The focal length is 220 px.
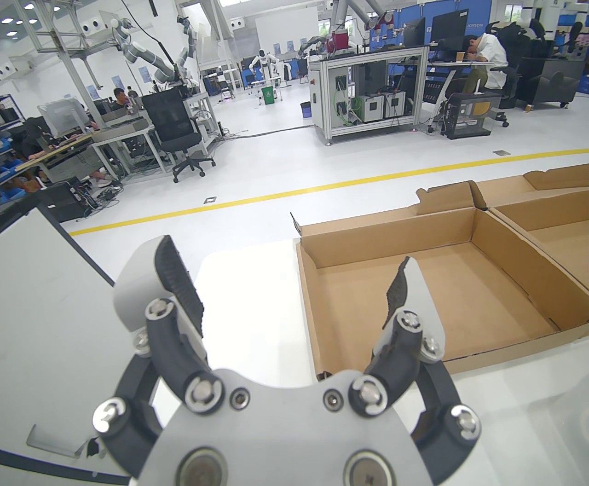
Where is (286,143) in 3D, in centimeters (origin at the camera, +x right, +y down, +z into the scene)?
(-1.1, -148.8, 317.6)

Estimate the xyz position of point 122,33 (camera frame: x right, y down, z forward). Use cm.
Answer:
(-197.6, -254.7, 236.4)

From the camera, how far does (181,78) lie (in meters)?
3.022

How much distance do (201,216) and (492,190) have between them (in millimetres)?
2024

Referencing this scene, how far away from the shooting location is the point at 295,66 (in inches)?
213.68

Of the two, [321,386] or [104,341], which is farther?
[104,341]

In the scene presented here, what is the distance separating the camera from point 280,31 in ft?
15.575

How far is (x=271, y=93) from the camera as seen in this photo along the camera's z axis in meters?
5.311

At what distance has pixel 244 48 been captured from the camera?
207.24 inches

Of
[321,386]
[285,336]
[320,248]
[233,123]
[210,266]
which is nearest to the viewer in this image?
[321,386]

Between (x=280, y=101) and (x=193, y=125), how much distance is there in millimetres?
3060

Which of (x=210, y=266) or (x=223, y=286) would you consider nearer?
(x=223, y=286)

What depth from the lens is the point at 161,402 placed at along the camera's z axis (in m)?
0.264

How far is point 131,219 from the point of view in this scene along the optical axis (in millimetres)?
2290

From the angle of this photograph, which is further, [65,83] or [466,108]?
[65,83]

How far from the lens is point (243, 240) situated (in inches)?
67.01

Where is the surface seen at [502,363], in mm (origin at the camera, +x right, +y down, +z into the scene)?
(253, 138, 237)

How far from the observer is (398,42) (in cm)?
272.0

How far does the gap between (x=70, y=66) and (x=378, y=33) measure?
4141 millimetres

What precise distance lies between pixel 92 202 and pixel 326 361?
360.2 cm

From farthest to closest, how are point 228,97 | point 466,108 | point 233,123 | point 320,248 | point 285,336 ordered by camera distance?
point 228,97 > point 233,123 > point 466,108 > point 320,248 > point 285,336

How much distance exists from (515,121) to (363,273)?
13.134 feet

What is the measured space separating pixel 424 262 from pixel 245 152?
10.710 ft
